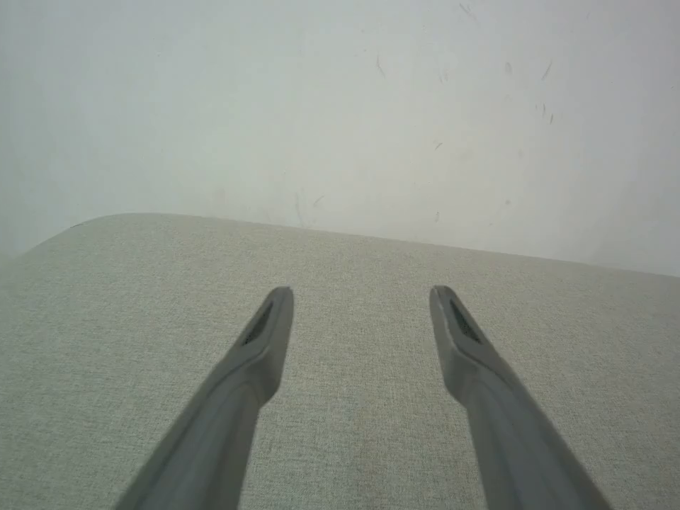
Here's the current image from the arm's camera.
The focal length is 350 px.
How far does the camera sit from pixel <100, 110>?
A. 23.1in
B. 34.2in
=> A
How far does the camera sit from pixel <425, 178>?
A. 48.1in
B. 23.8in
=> B
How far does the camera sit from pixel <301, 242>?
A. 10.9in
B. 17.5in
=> B
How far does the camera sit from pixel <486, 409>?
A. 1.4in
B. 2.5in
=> B
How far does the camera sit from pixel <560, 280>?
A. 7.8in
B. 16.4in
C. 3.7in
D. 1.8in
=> B
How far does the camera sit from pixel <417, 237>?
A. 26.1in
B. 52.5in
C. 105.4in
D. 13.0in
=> A
